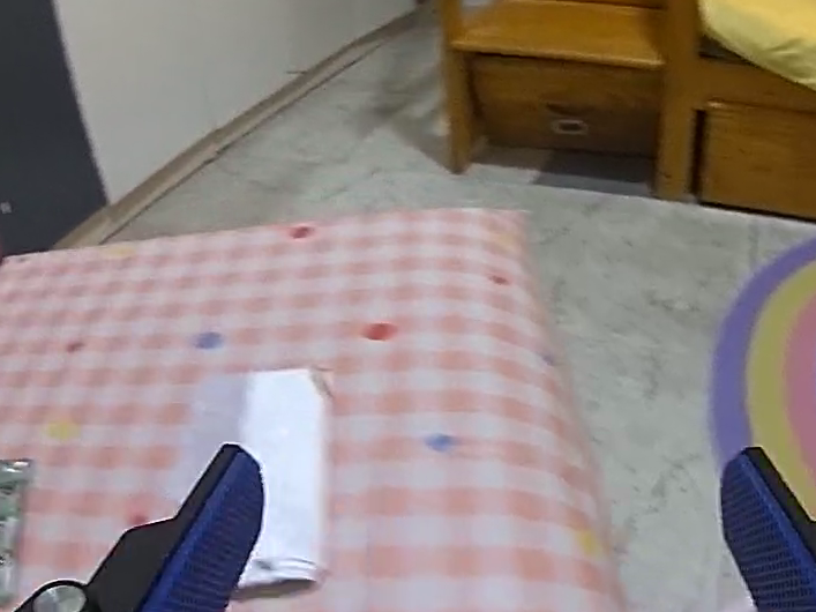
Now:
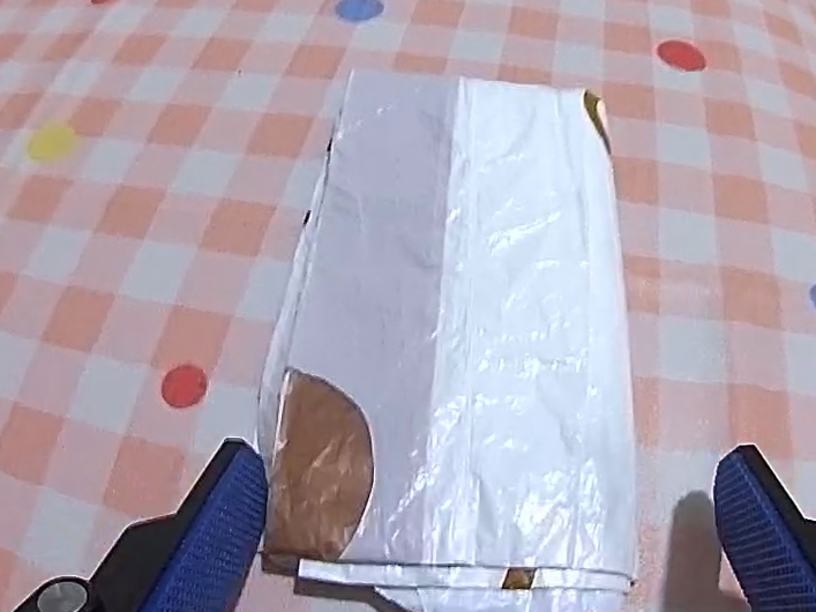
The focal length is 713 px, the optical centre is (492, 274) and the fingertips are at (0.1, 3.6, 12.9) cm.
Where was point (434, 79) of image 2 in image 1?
[243, 376]
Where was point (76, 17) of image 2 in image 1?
[60, 361]
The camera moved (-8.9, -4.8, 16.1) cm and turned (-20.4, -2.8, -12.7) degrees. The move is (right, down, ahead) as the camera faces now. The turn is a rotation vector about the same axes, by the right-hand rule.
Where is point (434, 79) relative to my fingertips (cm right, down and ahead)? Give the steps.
Match in image 1: (243, 376)
Lens distortion: too large to triangulate
Depth ≈ 17.1 cm
Right of the camera = (x - centre x) * depth / focal length = (434 - 492) * 17.1 / 713 = -1.4 cm
Down from the camera = (y - centre y) * depth / focal length = (79 - 274) * 17.1 / 713 = -4.7 cm
Offset = (right, down, depth) - fingertips = (-1.4, -4.7, 17.1) - (0.1, 3.6, 12.9) = (-1.5, -8.3, 4.2) cm
Between the fingers? no
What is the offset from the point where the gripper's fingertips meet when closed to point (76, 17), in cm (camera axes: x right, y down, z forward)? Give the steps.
Match in image 1: (60, 361)
Lens distortion: too large to triangulate
Depth ≈ 19.6 cm
Right of the camera ≈ -13.8 cm
Down from the camera ≈ -8.5 cm
Offset = (right, down, depth) - fingertips = (-13.8, -8.5, 19.6) - (0.1, 3.6, 12.9) = (-13.9, -12.1, 6.7) cm
Between the fingers? no
